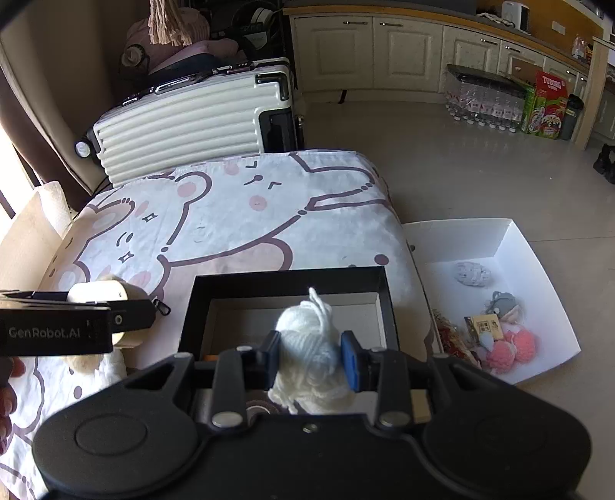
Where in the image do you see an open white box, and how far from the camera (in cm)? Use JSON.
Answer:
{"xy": [538, 269], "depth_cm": 41.1}

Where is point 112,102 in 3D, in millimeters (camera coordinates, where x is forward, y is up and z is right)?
(640, 532, -650)

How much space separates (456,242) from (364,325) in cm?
33.9

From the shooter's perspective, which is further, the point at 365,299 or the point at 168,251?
the point at 168,251

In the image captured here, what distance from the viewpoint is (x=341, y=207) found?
0.45 m

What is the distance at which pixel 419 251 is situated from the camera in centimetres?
54.1

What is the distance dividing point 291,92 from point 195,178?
0.864ft

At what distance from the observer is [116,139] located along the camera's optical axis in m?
0.49

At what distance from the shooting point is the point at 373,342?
30.0 cm

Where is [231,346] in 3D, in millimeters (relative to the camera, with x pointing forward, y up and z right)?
(305, -90, -92)

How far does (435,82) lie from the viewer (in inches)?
44.68

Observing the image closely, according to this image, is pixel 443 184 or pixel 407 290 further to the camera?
pixel 443 184

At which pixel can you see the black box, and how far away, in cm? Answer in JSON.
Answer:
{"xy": [288, 279], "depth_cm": 29.5}

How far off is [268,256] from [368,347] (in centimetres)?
18.5

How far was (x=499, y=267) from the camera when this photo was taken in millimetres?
534

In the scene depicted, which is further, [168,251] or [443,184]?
[443,184]

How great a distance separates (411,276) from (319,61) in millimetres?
1203

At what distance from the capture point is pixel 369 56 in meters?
1.06

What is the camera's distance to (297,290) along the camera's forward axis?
310 millimetres
